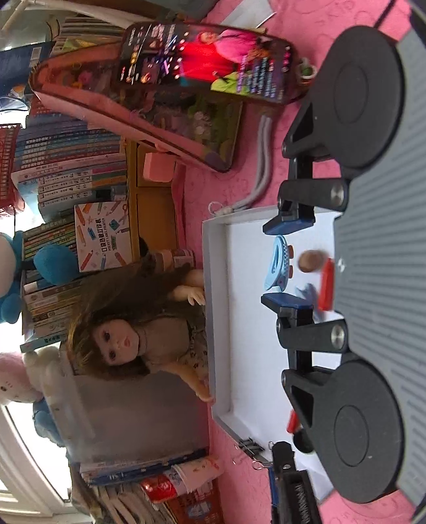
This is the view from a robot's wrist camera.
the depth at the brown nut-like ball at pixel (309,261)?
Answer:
7.7in
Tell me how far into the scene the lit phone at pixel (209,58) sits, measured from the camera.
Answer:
6.4in
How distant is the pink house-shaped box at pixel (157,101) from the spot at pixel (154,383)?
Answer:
18.0in
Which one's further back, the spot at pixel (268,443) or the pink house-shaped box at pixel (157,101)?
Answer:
The spot at pixel (268,443)
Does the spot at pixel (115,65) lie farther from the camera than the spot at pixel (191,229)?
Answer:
No
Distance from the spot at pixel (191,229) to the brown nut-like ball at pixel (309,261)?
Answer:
9.9in
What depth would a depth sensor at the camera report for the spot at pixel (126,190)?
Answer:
16.2in
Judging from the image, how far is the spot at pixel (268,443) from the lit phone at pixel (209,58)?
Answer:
17.5in
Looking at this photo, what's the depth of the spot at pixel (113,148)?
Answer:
16.6in
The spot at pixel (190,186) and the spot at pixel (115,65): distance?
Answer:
9.8in
